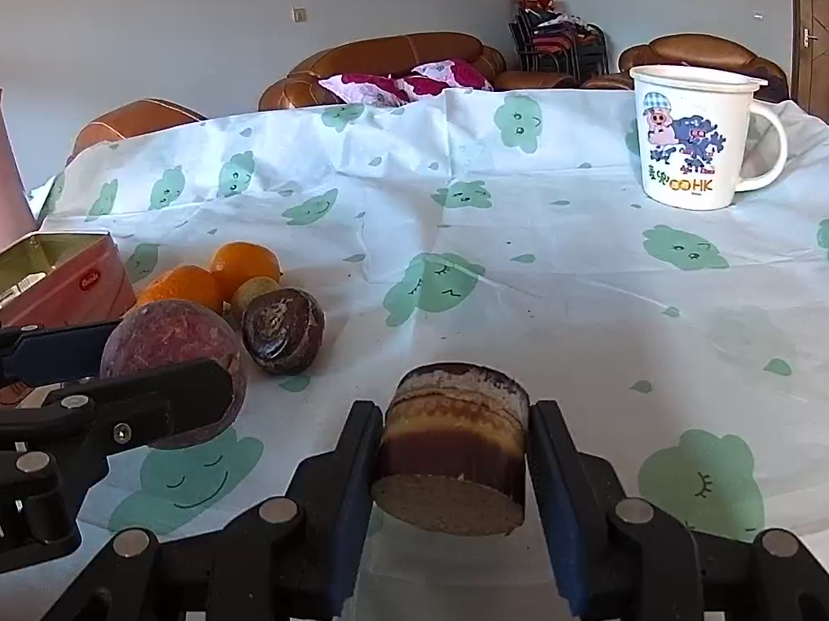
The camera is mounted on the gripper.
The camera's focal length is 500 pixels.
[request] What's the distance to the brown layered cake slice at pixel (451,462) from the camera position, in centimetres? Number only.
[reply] 9.4
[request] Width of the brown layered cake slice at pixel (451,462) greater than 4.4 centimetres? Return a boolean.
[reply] false
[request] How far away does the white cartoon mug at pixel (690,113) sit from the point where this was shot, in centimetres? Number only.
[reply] 29.7
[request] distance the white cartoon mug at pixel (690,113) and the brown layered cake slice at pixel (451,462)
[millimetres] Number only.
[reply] 301
